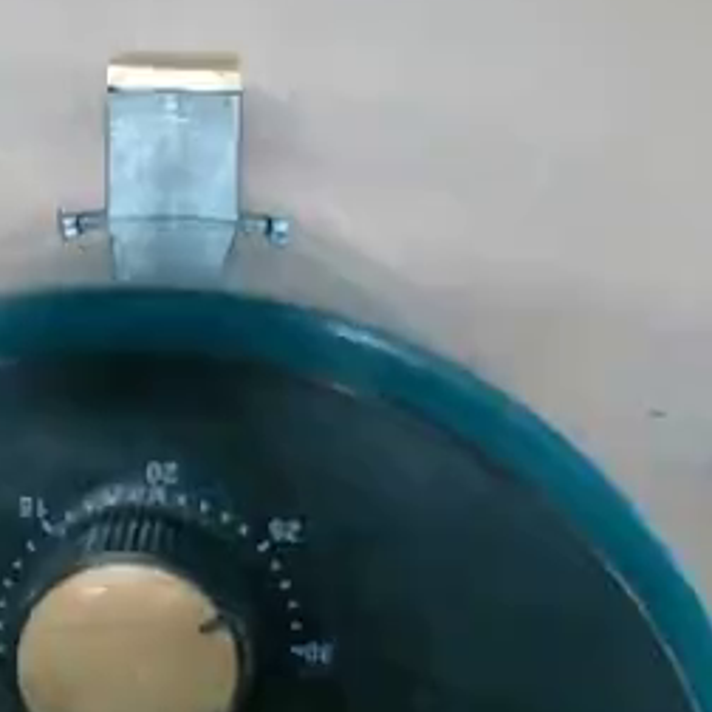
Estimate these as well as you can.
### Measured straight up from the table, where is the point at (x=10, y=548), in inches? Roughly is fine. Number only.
10

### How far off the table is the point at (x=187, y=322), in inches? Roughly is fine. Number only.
10

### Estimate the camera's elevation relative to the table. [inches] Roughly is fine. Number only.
17

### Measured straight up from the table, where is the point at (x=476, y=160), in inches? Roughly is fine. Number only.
0

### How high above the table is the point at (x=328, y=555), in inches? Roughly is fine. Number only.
10

